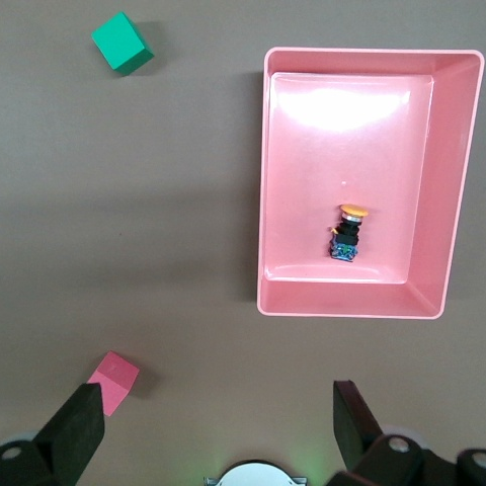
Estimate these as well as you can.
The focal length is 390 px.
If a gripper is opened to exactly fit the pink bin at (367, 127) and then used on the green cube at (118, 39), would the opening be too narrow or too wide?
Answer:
too wide
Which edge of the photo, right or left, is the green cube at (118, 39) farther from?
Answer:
right
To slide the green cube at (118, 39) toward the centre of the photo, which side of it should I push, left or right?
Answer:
left
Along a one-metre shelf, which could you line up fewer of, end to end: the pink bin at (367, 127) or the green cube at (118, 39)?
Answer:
the pink bin
